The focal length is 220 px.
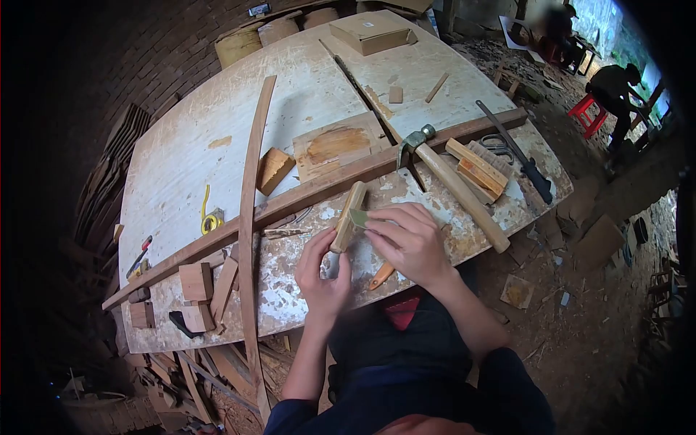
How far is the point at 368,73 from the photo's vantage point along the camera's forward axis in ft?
2.007

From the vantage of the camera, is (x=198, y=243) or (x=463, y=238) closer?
(x=463, y=238)

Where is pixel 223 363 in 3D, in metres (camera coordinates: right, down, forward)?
(-0.844, 0.911, 1.068)

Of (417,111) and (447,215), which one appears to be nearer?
(447,215)

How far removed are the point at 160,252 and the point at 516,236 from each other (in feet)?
6.019

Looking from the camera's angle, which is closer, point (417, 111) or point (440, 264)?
point (440, 264)

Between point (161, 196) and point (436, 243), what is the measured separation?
0.970 meters

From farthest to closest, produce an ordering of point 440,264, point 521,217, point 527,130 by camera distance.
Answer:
point 527,130 > point 521,217 > point 440,264

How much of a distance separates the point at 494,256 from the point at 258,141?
1.338 metres

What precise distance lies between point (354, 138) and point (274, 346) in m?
1.264

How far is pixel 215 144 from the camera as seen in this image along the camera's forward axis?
25.12 inches

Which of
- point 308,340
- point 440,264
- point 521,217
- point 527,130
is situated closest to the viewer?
point 440,264

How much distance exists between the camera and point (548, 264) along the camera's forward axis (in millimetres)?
1060

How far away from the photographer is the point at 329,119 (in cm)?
56.3

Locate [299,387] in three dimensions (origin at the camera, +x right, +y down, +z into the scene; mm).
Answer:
(-108, 333, 356)

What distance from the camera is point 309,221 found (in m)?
0.481

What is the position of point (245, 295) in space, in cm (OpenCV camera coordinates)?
(-23.5, 15.6, 43.1)

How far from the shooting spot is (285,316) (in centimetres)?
43.0

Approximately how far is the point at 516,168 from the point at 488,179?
15.9 centimetres

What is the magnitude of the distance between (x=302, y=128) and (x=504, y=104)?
634mm

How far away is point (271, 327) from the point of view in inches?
16.89

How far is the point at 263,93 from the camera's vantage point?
0.497m

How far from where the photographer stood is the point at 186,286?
17.68 inches
